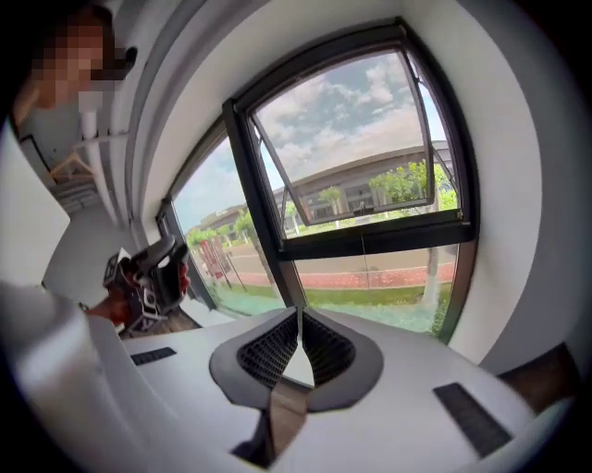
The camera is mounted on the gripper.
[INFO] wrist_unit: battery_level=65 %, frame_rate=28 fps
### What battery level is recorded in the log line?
The recorded battery level is 65 %.

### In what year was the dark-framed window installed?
The year of the window's installation cannot be determined from the photo.

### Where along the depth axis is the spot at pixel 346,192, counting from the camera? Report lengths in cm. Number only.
58

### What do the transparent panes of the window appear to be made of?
The panes appear to be made of glass.

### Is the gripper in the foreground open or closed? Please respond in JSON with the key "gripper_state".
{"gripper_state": "closed"}

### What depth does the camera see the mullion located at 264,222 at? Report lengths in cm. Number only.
67

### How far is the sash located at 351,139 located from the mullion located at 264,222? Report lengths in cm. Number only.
54

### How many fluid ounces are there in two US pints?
32 US fluid ounces.

